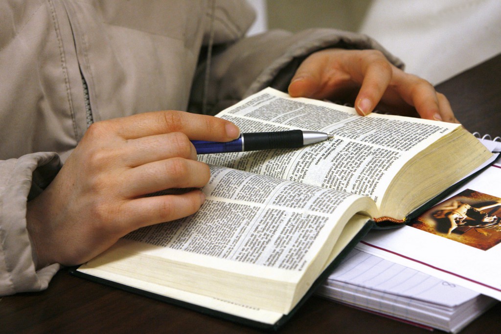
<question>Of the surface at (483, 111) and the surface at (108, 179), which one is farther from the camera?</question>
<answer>surface at (483, 111)</answer>
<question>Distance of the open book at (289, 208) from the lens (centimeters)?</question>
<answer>41.7</answer>
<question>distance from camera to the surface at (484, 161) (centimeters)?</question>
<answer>49.1</answer>
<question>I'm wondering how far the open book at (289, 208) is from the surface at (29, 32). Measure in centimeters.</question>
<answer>26.2</answer>
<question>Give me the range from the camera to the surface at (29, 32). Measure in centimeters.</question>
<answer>51.8</answer>
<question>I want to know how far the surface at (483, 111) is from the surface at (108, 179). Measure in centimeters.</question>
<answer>37.4</answer>
